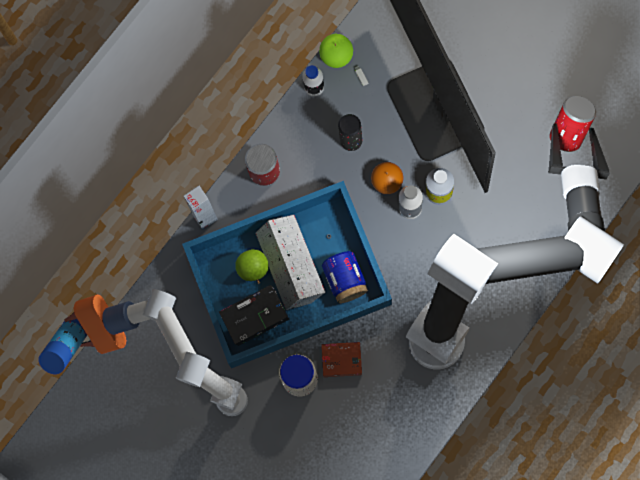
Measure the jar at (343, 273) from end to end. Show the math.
True span ≈ 10.7 cm
Opposite edges: (336, 255), (353, 299)
Span in the image = √((353 − 336)² + (299 − 255)²) = 47 px
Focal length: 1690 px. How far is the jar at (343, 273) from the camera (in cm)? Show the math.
Depth = focal length × true span / span in the image = 1690 × 10.7 / 47 = 384.7 cm
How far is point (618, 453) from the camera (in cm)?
441.4
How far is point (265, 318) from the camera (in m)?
3.788
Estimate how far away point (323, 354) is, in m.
3.858
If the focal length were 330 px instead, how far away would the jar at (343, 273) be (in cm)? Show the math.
Depth = focal length × true span / span in the image = 330 × 10.7 / 47 = 75.1 cm
